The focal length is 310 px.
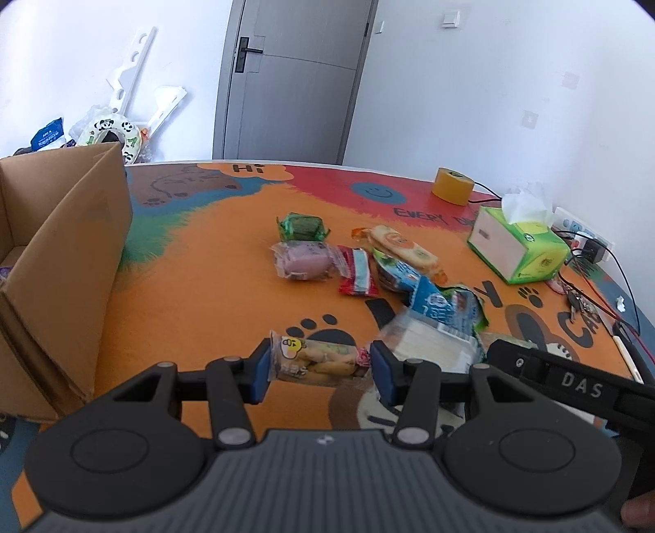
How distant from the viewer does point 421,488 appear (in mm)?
43

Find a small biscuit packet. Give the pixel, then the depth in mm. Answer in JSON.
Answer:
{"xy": [317, 361], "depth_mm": 136}

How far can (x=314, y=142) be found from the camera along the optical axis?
1.853m

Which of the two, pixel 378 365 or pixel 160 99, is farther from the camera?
pixel 160 99

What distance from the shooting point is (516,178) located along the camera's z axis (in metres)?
0.756

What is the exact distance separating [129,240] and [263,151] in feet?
5.626

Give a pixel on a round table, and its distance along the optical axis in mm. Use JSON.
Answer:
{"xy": [213, 278], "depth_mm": 237}

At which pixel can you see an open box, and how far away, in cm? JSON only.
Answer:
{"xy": [62, 262], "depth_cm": 10.5}

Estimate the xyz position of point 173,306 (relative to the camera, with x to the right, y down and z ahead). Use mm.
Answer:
(-110, 23, 203)

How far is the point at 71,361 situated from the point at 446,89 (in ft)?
4.330

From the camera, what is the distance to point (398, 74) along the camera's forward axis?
4.162 ft

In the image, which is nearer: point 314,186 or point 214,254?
point 214,254

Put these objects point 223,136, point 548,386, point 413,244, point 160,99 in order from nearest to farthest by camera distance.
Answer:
point 548,386
point 413,244
point 160,99
point 223,136

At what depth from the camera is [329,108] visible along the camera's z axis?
1.736 m

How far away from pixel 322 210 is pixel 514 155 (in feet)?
2.444

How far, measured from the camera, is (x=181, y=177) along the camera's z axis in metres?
0.399

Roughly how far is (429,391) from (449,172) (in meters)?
0.555

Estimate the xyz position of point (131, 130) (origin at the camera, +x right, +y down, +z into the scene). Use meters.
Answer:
(-0.959, -0.718, 1.172)

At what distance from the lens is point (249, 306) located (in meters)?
0.220

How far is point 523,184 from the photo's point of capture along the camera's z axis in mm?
735
